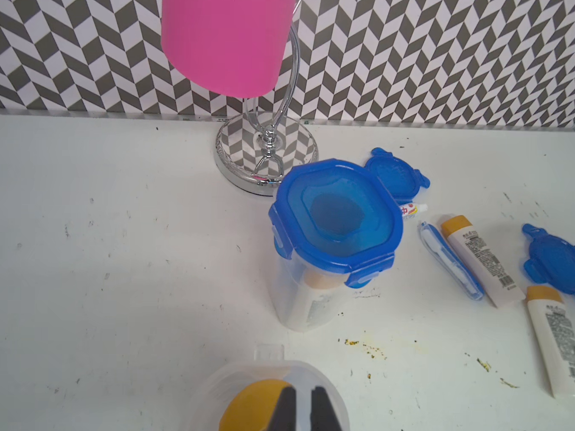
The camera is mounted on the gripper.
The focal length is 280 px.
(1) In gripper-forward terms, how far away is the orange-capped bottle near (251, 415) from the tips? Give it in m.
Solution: 0.014 metres.
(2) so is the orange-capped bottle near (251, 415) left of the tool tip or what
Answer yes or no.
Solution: Yes.
